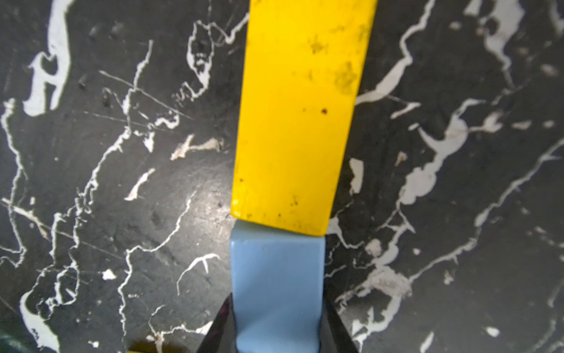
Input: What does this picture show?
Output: A light blue block between dark gripper fingers touches the end of a yellow block on a black surface with white marble-like veins.
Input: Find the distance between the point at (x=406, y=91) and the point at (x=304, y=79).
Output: The segment joining the point at (x=406, y=91) and the point at (x=304, y=79) has a length of 3.1 centimeters.
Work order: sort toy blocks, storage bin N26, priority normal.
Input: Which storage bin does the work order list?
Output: The work order lists storage bin N26.
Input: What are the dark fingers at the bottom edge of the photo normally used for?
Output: Gripping and holding objects
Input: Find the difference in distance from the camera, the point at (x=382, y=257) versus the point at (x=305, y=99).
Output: The range offset of the point at (x=382, y=257) beyond the point at (x=305, y=99) is 2.5 centimeters.
